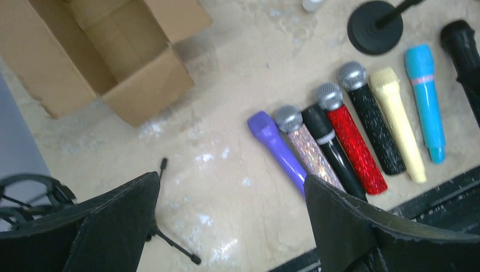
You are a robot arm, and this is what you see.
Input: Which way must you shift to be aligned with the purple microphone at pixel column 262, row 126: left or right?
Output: right
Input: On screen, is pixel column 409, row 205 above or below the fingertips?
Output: below
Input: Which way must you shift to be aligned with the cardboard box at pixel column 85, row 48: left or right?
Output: left
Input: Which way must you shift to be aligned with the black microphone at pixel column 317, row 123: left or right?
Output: right
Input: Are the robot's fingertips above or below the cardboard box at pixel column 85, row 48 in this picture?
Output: below
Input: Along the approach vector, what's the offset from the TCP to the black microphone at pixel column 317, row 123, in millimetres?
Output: 240 mm
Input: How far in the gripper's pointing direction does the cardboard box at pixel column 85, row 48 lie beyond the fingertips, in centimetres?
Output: 31.7 cm
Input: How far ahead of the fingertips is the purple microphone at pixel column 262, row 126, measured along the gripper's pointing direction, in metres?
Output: 0.228 m
